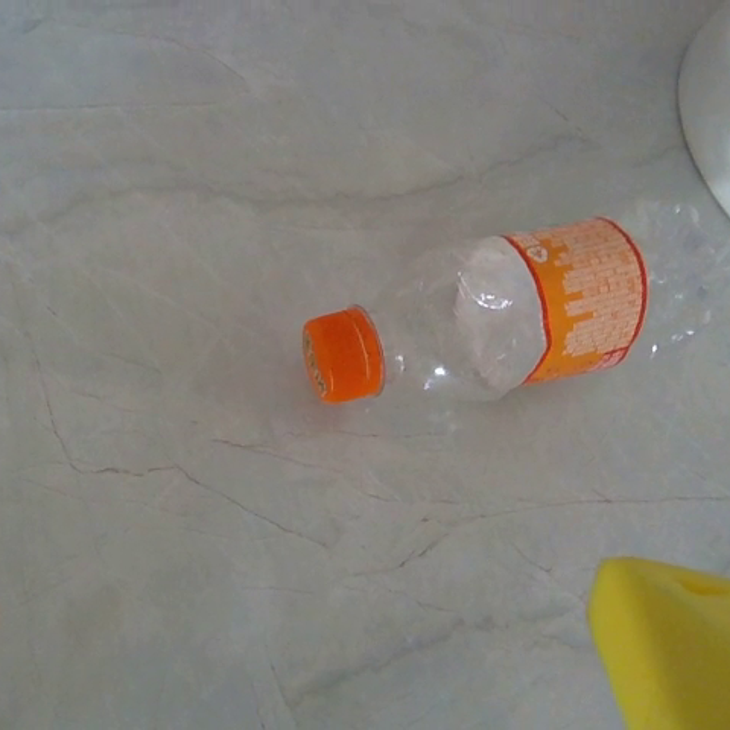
(1) Exchanging the orange label @ (586, 265) with the orange cap @ (342, 345), does the orange cap @ (342, 345) travel toward the image's left or right side?
Solution: right
(2) If the orange label @ (586, 265) and the orange cap @ (342, 345) traded places, would the orange label @ (586, 265) then be on the left or right of the orange cap @ (342, 345) in the photo?
Solution: left
